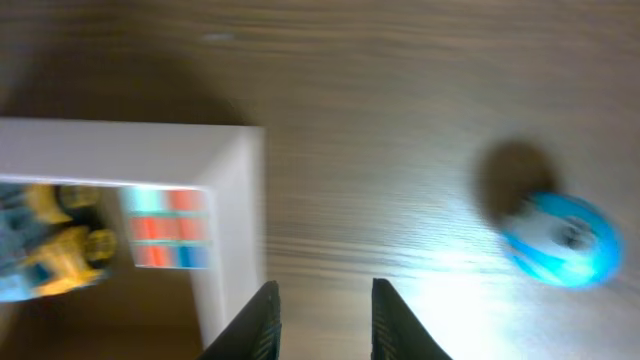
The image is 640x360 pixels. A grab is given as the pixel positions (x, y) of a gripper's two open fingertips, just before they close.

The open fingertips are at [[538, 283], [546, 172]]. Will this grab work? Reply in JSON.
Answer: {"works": true}

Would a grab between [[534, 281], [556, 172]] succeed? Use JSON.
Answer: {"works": true}

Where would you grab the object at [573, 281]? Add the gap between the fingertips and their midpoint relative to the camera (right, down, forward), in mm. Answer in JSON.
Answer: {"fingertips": [[503, 271], [598, 189]], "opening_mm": 78, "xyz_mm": [153, 36, 214]}

